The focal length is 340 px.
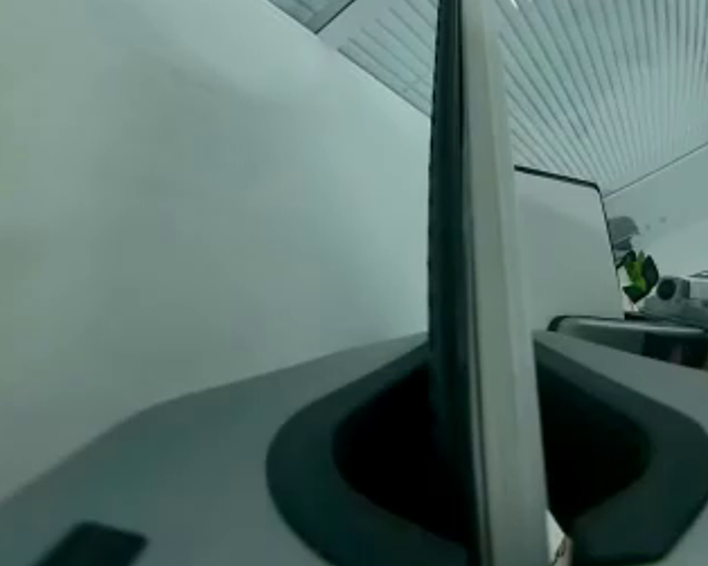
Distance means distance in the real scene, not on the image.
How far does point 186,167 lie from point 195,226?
40 millimetres

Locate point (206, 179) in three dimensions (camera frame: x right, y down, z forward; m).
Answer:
(-0.104, -0.065, 0.236)

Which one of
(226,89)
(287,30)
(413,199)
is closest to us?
(226,89)

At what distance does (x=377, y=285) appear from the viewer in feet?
1.106

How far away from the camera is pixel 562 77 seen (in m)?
0.443

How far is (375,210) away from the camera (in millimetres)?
360

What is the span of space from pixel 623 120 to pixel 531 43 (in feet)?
1.456

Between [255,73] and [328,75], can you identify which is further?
[328,75]

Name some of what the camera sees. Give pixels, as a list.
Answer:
- notebook (562,237)

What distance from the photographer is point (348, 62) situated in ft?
1.292

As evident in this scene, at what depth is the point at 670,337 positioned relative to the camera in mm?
155

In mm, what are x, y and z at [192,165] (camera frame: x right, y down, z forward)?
(-114, -72, 231)

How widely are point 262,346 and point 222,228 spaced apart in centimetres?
8.0

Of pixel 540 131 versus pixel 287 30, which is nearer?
pixel 287 30

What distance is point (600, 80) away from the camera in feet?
1.458

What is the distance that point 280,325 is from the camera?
0.844 ft

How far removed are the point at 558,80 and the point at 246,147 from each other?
1.751 ft

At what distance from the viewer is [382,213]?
0.367 m
